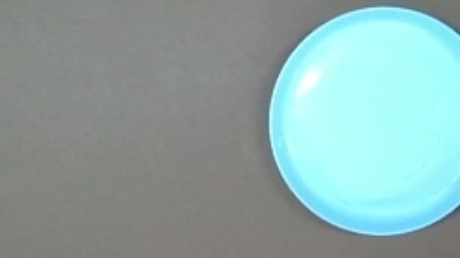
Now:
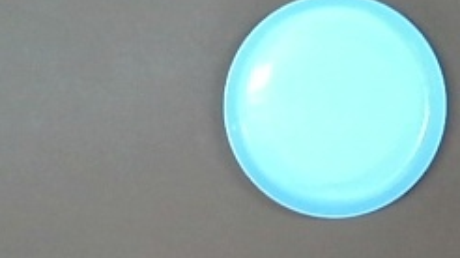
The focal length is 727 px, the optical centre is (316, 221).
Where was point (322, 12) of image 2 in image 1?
[372, 25]
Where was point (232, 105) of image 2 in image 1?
[278, 118]
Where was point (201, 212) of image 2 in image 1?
[242, 223]
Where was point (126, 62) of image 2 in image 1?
[173, 71]
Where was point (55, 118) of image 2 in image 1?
[101, 125]
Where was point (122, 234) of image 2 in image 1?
[164, 242]
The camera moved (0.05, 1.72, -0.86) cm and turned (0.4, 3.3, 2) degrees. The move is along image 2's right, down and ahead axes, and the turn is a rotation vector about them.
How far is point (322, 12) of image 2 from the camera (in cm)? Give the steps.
Match in image 1: (372, 25)
Lens distortion: small
With the camera's turn undone = (372, 25) rotated by (-0.4, -3.3, -2) degrees = (323, 30)
Shift in y = 30 − 12 = 18 px
Pixels from centre = 30 − 221 = -191 px
Depth = (focal length × move down − pixels from centre × move ahead) / shift = (727 × 1.72 − (-191) × (-0.86)) / 18 = (1250.44 − 164.26) / 18 = 1086.18 / 18 = 60.3 cm
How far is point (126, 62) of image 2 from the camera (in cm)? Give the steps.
Match in image 1: (173, 71)
Lens distortion: small
With the camera's turn undone = (173, 71) rotated by (-0.4, -3.3, -2) degrees = (124, 80)
Shift in y = 80 − 62 = 18 px
Pixels from centre = 80 − 221 = -141 px
Depth = (focal length × move down − pixels from centre × move ahead) / shift = (727 × 1.72 − (-141) × (-0.86)) / 18 = (1250.44 − 121.26) / 18 = 1129.18 / 18 = 62.7 cm
